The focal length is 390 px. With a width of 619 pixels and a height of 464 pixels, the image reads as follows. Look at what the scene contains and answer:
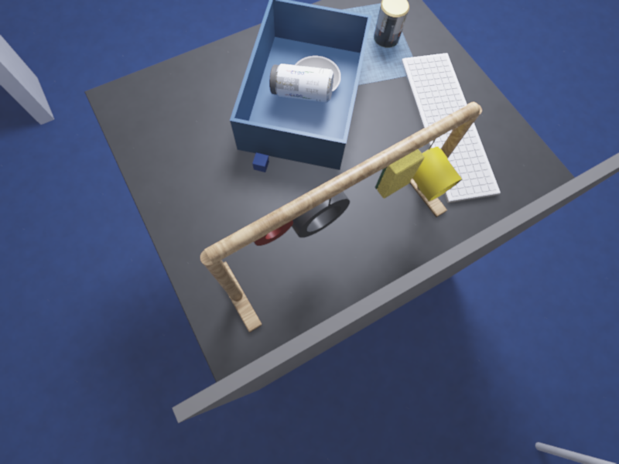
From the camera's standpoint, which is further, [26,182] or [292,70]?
[26,182]

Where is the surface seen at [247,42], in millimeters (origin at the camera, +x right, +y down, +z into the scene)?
(-171, -529, 1099)

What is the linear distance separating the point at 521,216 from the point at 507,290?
1368mm

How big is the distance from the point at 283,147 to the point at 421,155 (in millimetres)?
371

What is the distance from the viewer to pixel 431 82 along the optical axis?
3.451 feet

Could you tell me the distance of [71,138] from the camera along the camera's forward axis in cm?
200.2

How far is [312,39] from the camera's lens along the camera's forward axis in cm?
108.6

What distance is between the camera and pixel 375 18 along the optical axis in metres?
1.145

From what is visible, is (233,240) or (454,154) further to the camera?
(454,154)

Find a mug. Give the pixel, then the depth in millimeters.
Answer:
(436,174), 715 millimeters

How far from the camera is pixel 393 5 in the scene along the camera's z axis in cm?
101.5

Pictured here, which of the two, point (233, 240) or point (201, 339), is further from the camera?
point (201, 339)

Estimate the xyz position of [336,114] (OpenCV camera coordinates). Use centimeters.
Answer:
(7.1, -30.4, 102.2)

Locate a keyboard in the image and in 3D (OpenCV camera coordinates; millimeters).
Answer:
(439, 102), at (338, -338, 1031)

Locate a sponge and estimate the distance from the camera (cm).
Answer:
(398,174), 64.8 cm

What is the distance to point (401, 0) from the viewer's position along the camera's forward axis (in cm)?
102.2

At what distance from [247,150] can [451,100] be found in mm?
546

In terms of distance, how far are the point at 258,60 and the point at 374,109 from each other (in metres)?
0.318

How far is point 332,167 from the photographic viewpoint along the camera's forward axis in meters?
0.965

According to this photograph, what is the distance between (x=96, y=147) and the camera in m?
1.991
